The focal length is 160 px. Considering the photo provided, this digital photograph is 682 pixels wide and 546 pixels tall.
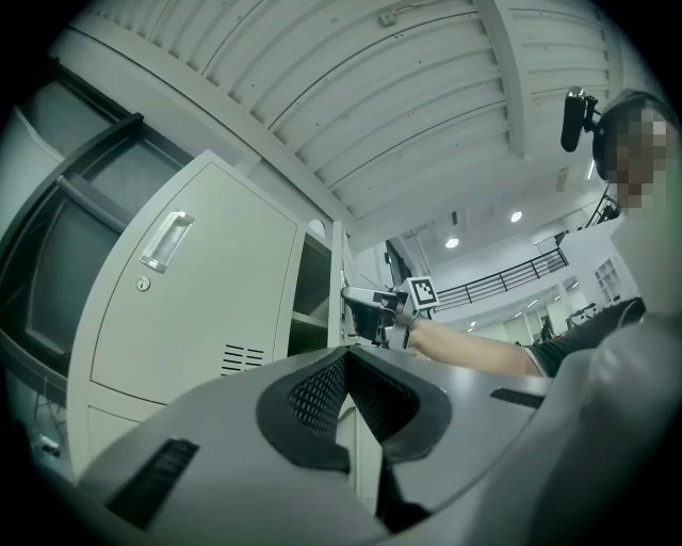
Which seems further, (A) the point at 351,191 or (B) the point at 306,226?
(A) the point at 351,191

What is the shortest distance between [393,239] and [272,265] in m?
5.06

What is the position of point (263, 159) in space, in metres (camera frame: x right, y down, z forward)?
(-0.609, -0.876, 1.049)

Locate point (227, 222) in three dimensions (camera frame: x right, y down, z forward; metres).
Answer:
(-0.219, -0.094, 0.267)

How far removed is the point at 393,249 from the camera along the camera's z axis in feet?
17.46

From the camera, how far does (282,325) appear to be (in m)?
0.30

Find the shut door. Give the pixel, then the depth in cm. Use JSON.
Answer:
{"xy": [192, 310], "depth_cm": 18.1}

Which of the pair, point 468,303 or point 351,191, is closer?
point 351,191

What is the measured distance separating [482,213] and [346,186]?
5.47 metres

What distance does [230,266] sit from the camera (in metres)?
0.25

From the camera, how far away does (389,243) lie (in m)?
5.09

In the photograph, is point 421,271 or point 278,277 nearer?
point 278,277

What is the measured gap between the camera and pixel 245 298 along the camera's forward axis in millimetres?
258

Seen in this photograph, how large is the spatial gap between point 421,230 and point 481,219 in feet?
7.24

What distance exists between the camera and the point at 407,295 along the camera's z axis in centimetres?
28.8

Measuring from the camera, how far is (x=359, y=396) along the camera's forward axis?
89 mm

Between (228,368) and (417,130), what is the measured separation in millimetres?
1679

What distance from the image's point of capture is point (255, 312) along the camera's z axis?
0.26 metres
